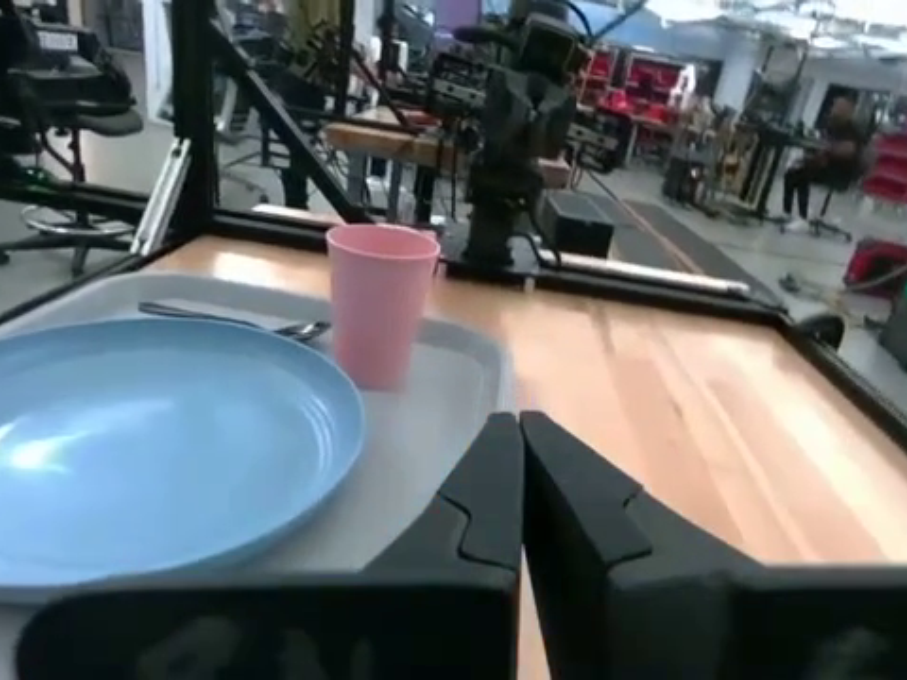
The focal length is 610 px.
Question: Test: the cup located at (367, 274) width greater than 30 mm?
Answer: yes

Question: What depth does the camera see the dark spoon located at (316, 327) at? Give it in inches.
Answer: about 21 in

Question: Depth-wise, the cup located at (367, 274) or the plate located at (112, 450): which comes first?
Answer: the plate

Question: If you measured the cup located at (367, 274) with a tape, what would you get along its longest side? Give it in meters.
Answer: about 0.13 m

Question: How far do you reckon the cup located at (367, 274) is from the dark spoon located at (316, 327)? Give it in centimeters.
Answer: about 14 cm

